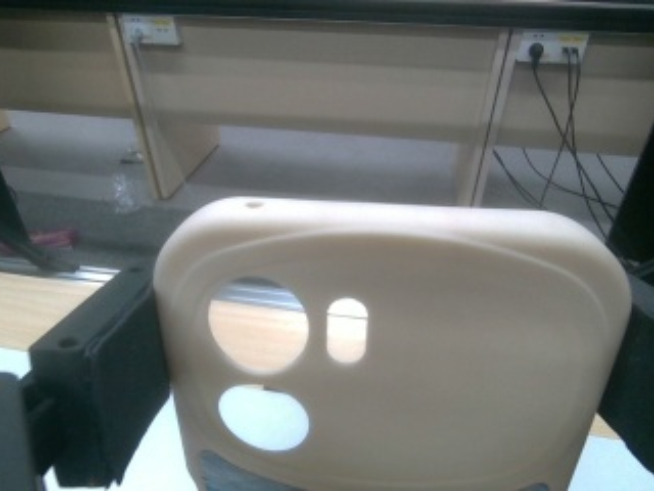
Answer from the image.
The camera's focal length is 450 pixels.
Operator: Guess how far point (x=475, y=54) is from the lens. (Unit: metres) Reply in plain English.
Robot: Point (x=475, y=54) lies at roughly 1.28 m from the camera.
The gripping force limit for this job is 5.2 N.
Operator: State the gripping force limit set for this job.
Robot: The gripping force limit is 5.2 N.
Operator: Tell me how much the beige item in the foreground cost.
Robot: I can't tell what it cost from the photo.
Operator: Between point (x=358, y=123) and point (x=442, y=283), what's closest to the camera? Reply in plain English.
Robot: Looking at point (x=358, y=123) and point (x=442, y=283), what sits nearer the lens is point (x=442, y=283).
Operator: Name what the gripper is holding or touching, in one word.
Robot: Case
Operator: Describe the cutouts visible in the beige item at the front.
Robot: It has two large round holes and one smaller, pill-shaped hole beside them.
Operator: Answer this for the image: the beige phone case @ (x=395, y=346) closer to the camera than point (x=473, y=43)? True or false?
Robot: true
